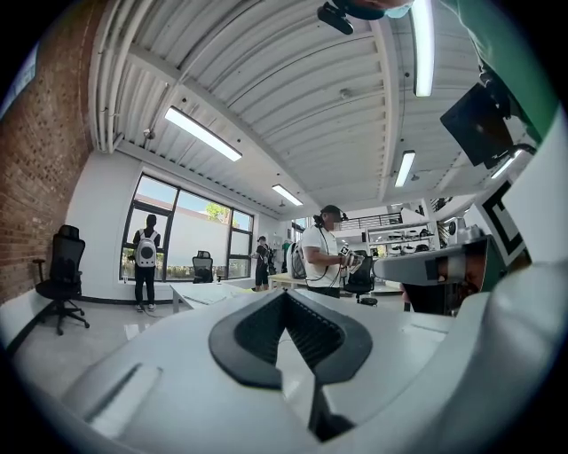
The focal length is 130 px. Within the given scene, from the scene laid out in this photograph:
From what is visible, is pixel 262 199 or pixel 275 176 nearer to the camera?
pixel 275 176

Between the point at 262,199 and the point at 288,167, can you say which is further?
the point at 262,199

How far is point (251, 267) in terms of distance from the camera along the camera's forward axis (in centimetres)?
420.9

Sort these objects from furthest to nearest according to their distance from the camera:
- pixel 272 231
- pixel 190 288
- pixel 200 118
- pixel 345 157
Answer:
1. pixel 272 231
2. pixel 345 157
3. pixel 200 118
4. pixel 190 288

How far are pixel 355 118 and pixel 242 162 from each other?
6.813ft

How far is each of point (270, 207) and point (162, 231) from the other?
3416 mm

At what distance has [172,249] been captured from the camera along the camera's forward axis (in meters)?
2.419

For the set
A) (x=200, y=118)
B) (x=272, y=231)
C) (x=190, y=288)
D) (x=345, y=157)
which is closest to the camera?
(x=190, y=288)

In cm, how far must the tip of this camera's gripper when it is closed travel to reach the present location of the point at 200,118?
233.8

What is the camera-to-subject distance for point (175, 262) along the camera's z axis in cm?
242.9

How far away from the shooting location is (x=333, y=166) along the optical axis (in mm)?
2454

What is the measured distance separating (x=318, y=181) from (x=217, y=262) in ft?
10.910

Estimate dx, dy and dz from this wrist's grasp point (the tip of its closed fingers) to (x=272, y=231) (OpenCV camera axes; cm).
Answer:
(-32.6, 20.5, 501.3)

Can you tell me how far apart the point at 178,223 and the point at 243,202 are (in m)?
1.873

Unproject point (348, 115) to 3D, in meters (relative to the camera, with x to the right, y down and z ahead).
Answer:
(0.895, -1.463, 1.373)

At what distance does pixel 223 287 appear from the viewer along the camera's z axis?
3.866 ft

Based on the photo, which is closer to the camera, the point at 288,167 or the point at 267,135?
the point at 267,135

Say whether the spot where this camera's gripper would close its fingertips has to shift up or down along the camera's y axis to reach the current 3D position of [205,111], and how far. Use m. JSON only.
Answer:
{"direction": "up", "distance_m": 1.584}

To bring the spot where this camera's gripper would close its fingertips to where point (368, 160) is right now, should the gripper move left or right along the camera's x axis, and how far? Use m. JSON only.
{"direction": "right", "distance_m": 1.683}

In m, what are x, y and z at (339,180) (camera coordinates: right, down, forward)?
(1.372, -1.056, 2.913)

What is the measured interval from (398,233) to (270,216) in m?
4.262

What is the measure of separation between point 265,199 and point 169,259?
3040 mm

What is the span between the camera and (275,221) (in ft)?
17.659

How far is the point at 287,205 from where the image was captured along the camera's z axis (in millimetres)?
4588

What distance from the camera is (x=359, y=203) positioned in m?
3.894

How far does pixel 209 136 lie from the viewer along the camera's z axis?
1391 mm

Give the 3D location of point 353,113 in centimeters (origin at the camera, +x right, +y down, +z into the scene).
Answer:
(95.0, -147.4, 131.6)
